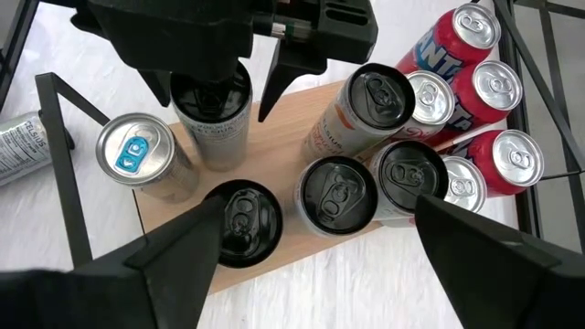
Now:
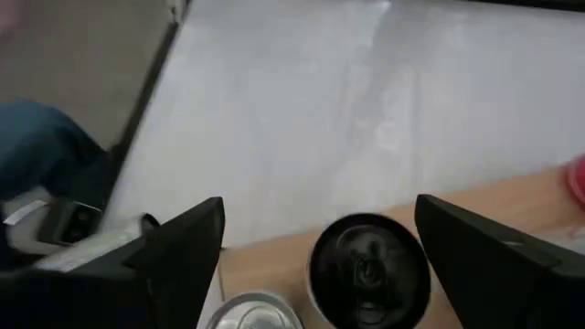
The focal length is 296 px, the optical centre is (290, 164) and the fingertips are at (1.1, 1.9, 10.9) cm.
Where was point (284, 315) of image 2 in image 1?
[163, 132]
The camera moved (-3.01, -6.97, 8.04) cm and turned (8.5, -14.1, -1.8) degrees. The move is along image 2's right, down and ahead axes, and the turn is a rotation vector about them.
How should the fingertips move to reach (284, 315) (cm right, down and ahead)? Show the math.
Match in image 1: (163, 132)
Lens distortion: small
Corrected for the turn = (163, 132) rotated by (-8.5, 14.1, 1.8) degrees = (243, 174)
Disparity in y = 174 - 315 = -141 px
Pixels from centre = 174 - 164 = 10 px
Depth = (focal length * move down - pixels from centre * move ahead) / disparity = (296 * (-6.97) - 10 * 8.04) / (-141) = (-2063.12 - 80.4) / (-141) = -2143.52 / (-141) = 15.2 cm
Right of the camera = (x - centre x) * depth / focal length = (284 - 290) * 15.2 / 296 = -0.3 cm
Down from the camera = (y - centre y) * depth / focal length = (315 - 164) * 15.2 / 296 = 7.8 cm
Offset = (right, down, depth) - fingertips = (-0.3, 7.8, 15.2) - (1.1, 1.9, 10.9) = (-1.4, 5.9, 4.3) cm
Between the fingers? no
